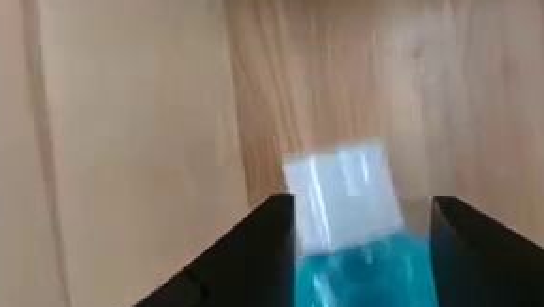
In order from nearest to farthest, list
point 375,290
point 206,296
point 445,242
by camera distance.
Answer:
point 206,296, point 445,242, point 375,290

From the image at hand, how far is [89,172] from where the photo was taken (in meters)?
0.144

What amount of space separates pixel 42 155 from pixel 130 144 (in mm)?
21

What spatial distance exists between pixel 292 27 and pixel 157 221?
0.055 meters

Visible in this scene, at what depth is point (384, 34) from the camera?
14.2cm

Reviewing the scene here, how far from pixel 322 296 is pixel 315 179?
26 millimetres

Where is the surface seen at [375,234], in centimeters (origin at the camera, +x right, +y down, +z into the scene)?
(2.3, 1.8, 13.7)

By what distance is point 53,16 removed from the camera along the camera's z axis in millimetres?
143

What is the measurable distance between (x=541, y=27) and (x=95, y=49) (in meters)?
0.106

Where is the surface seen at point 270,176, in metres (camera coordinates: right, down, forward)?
(0.000, 0.005, 0.143)

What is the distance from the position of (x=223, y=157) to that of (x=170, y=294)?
0.074 m

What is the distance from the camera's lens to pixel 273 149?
5.62 inches

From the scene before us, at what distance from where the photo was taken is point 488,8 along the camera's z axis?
5.57 inches

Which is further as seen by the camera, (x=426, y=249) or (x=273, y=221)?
(x=426, y=249)

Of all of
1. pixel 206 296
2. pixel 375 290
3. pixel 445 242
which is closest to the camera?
pixel 206 296

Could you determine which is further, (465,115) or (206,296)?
(465,115)

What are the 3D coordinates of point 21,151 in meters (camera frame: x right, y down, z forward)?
(-0.058, -0.001, 0.144)

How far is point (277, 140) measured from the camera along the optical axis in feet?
0.468

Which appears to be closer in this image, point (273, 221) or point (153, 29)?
point (273, 221)

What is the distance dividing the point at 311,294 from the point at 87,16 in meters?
0.082

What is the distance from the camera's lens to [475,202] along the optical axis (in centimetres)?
14.2

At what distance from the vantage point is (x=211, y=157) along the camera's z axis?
143 millimetres

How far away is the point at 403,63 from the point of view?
0.142m
